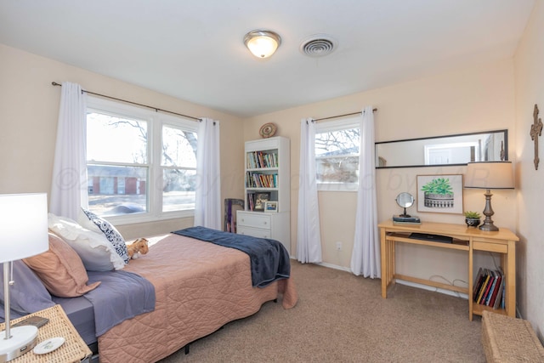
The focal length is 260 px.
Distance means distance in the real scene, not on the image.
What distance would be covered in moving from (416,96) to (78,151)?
3690mm

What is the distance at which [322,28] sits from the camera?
6.63ft

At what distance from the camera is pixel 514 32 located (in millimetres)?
2078

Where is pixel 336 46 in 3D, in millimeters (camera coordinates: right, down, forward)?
(557, -1172, 2273)

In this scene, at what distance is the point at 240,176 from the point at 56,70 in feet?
9.12

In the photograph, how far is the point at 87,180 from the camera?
111 inches

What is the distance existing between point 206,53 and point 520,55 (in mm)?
2720

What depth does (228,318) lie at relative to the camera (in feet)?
6.64

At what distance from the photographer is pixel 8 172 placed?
2.30 m

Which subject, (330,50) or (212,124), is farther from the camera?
(212,124)

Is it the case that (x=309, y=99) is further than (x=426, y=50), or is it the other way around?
(x=309, y=99)

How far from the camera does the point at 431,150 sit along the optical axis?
291 cm

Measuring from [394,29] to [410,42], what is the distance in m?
0.28

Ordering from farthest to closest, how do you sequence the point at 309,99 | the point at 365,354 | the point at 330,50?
the point at 309,99 → the point at 330,50 → the point at 365,354

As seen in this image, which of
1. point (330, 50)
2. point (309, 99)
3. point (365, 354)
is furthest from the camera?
point (309, 99)

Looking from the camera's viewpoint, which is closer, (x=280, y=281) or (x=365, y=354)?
(x=365, y=354)

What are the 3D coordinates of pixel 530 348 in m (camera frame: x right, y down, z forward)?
(1.46, 0.94, 1.48)

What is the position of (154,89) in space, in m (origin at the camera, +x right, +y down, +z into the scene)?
(-1.49, -1.16, 3.31)

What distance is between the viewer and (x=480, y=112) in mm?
2639

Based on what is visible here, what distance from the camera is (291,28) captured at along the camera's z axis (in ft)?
6.59

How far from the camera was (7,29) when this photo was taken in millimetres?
2043

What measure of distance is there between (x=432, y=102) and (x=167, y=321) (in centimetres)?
326

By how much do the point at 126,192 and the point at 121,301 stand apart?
2.04 meters
